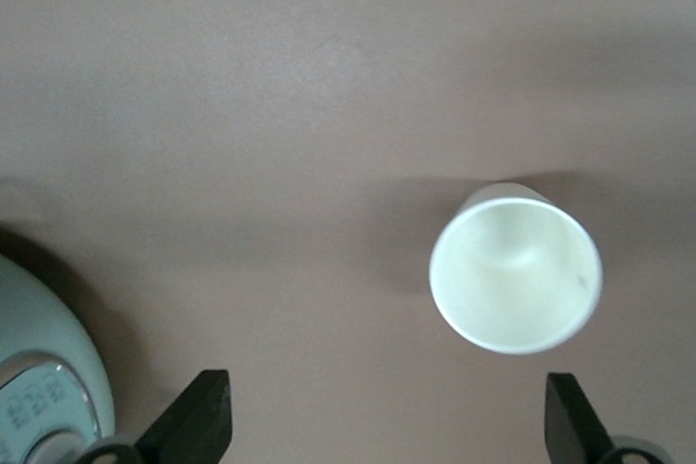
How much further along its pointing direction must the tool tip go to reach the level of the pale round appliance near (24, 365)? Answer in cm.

13.3 centimeters from the fingertips.

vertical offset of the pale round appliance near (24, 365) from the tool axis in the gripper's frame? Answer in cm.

You'd move 4.4 centimeters down.

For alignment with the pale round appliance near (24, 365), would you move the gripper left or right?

It's left for the pale round appliance near (24, 365).

